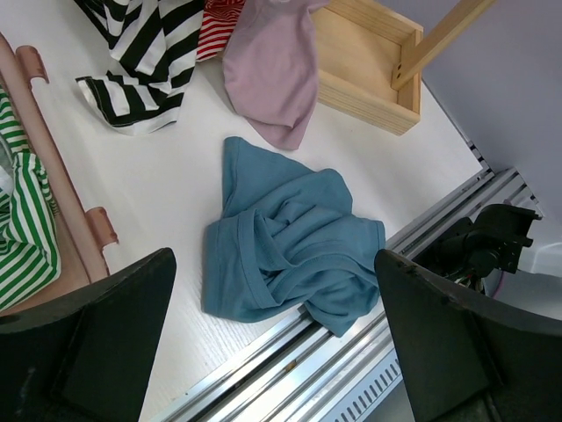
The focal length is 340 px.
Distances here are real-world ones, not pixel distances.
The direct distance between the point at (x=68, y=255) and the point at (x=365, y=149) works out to 47 cm.
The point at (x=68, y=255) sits 38 cm from the camera.
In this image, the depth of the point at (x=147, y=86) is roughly 45 cm.
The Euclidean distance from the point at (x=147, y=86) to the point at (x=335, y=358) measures 44 cm.
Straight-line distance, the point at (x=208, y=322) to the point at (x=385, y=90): 52 cm.
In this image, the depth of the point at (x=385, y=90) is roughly 65 cm.
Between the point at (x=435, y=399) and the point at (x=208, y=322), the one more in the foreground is the point at (x=435, y=399).
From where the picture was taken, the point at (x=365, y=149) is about 59 cm away.
